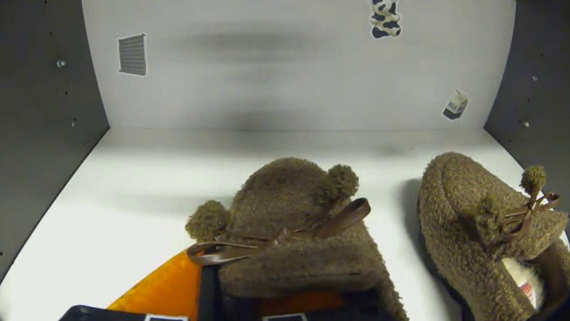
Looking through the camera, the white shelf @ 119,187 is about 8.0 inches away.
The z-distance from the camera to the surface at 22,273 is 4.4 inches.
The depth of the surface at 81,19 is 6.8 inches.
In camera coordinates, the surface at 406,101 has a depth of 11.7 inches.
Between the surface at 81,19 and the white shelf @ 119,187, the distance is 7.2 inches.
